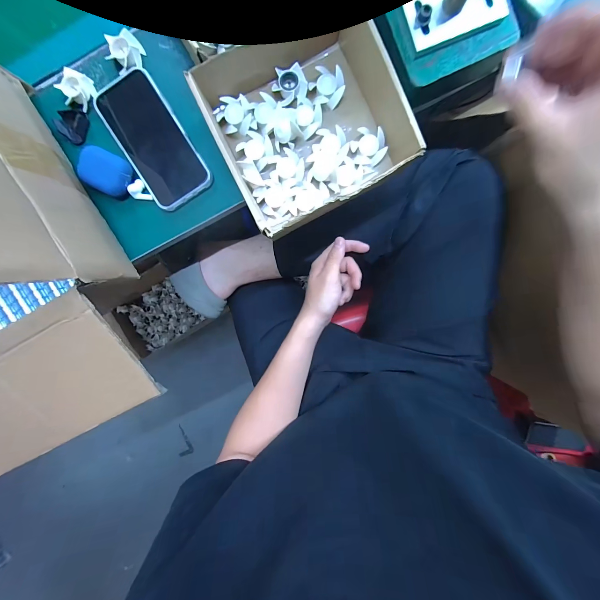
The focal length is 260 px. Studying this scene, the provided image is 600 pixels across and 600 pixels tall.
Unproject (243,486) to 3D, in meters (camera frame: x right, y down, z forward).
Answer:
(-0.063, 0.207, 0.291)

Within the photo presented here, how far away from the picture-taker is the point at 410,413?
317 mm

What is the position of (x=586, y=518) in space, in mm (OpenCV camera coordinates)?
(183, 140, 167)

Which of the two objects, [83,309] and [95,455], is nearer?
[83,309]

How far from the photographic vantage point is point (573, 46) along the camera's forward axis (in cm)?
19.5

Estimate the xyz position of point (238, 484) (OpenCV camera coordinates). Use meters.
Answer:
(-0.070, 0.209, 0.296)

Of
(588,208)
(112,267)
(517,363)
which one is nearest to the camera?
(588,208)

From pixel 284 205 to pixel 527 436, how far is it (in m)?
0.742

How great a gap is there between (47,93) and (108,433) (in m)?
1.344

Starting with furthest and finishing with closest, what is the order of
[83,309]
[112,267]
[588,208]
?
[112,267], [83,309], [588,208]

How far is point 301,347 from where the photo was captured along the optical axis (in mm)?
394

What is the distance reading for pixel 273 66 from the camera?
1.060ft

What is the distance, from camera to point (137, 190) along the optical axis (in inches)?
13.85

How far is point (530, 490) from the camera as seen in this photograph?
193mm

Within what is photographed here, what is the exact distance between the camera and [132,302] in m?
1.005

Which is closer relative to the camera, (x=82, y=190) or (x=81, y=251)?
(x=81, y=251)

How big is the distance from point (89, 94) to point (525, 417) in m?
1.003

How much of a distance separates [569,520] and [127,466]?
5.146 ft

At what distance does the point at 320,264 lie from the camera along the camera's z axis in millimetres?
386

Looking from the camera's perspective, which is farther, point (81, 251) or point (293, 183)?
point (293, 183)

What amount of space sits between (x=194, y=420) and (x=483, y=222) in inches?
55.33

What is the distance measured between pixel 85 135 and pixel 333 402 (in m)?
0.525

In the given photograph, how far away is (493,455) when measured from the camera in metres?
0.234
